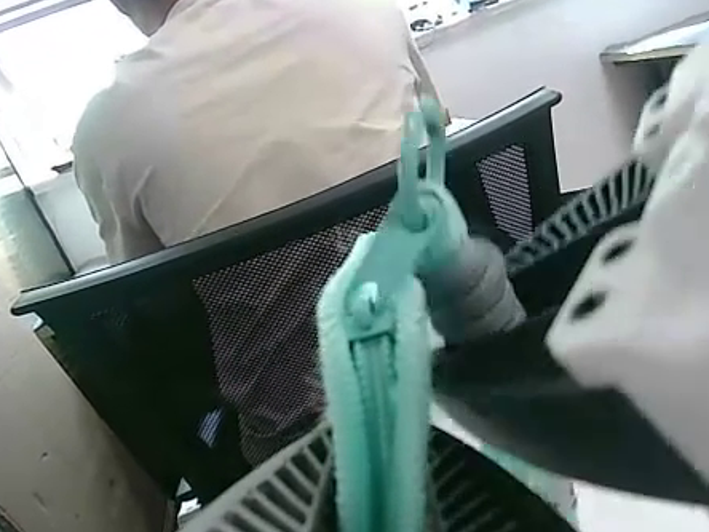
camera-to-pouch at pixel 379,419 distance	11.6cm.
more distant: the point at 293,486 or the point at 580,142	The point at 580,142.
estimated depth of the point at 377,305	12.6cm.
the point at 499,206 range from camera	63.3cm.
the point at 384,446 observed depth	11.3cm.
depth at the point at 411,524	10.9cm.
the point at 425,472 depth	11.4cm.
